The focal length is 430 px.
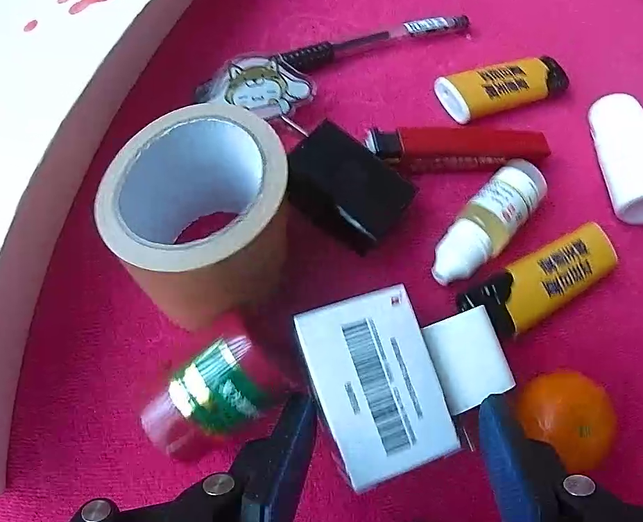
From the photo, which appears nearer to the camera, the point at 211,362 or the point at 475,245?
the point at 211,362

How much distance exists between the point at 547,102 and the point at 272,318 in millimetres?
174

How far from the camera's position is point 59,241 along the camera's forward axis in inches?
5.48

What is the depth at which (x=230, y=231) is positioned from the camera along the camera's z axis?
97mm

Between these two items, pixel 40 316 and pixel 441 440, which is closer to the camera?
pixel 441 440

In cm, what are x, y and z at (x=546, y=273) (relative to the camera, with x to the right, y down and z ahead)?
(8.4, 0.3, 14.4)

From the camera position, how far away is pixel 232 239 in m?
0.096

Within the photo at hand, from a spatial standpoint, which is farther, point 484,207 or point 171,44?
point 171,44

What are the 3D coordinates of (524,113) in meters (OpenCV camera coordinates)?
(0.096, -0.075, 0.183)

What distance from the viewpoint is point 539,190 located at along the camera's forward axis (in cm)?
14.9

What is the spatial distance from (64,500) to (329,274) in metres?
0.125

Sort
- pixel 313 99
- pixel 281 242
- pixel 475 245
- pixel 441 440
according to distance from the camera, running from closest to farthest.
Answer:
1. pixel 441 440
2. pixel 281 242
3. pixel 475 245
4. pixel 313 99

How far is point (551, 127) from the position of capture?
18.4 cm

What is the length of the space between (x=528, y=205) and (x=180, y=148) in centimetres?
12.2

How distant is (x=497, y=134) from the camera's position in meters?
0.158

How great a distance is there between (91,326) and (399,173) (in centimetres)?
12.5

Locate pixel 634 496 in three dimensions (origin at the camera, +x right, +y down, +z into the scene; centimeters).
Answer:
(13.2, 10.2, 12.7)

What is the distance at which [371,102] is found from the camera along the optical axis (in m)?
0.173

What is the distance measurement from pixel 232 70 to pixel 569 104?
0.564 feet

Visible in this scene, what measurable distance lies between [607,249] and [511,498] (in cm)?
12.7

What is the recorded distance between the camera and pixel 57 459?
115 millimetres

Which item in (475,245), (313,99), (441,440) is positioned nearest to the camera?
(441,440)

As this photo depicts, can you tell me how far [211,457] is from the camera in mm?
121
